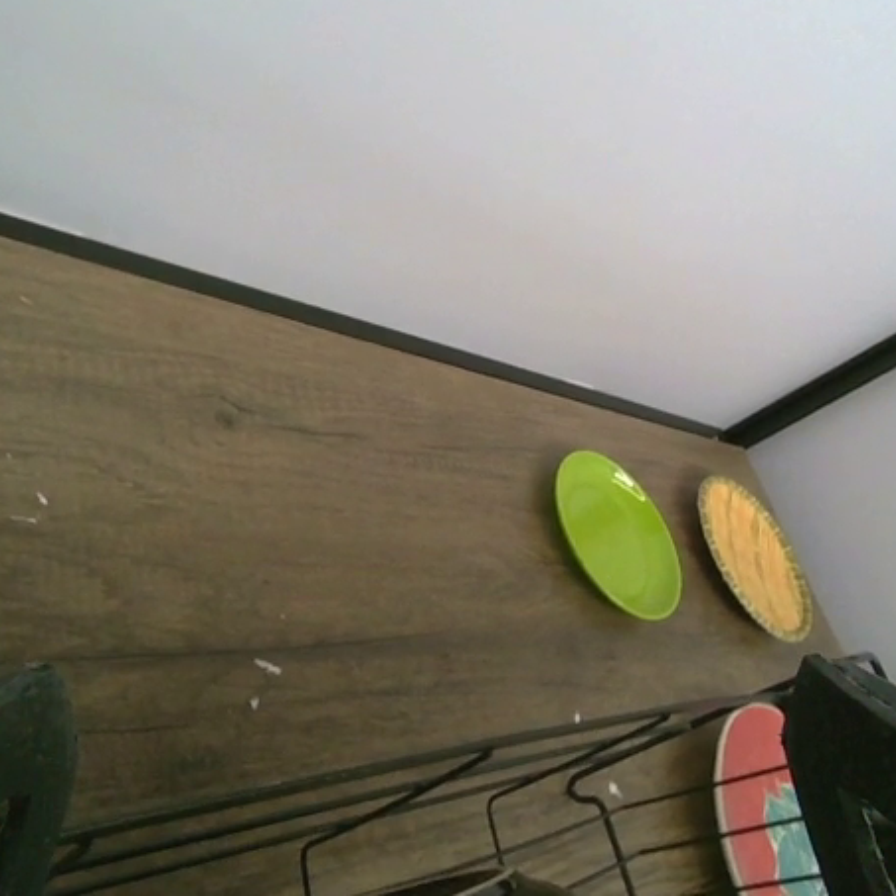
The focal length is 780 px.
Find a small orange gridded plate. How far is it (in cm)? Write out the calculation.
Pixel: (744, 538)
Endpoints: (713, 477), (796, 641)
Apparent size = √((796 - 713)² + (641 - 477)²) = 184 px
Real size ≈ 17.7 cm
Depth = focal length × real size / apparent size = 780 × 17.7 / 184 = 75.0 cm
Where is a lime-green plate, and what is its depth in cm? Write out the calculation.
Pixel: (612, 525)
Endpoints: (576, 451), (660, 619)
Apparent size = √((660 - 576)² + (619 - 451)²) = 188 px
Real size ≈ 15.2 cm
Depth = focal length × real size / apparent size = 780 × 15.2 / 188 = 63.1 cm
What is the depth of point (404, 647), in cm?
45.0
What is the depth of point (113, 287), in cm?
44.5
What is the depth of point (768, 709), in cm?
63.7
